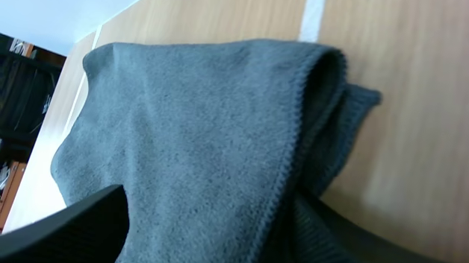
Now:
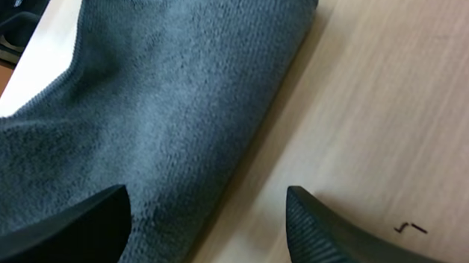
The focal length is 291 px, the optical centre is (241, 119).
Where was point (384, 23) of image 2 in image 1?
[168, 29]
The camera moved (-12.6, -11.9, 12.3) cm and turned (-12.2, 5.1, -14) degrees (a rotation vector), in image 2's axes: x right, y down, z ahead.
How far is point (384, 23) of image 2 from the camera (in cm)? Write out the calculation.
In image 1: (168, 29)
Lens distortion: small
Corrected for the turn = (168, 29) rotated by (12.2, -5.1, 14) degrees = (166, -69)
Parallax in x = 166 - 384 = -218 px
Pixels from centre = 166 - 241 = -75 px
Depth = (focal length * move right - pixels from centre * move ahead) / parallax = (291 * (-12.6) - (-75) * 12.3) / (-218) = (-3666.6 - (-922.5)) / (-218) = -2744.1 / (-218) = 12.6 cm
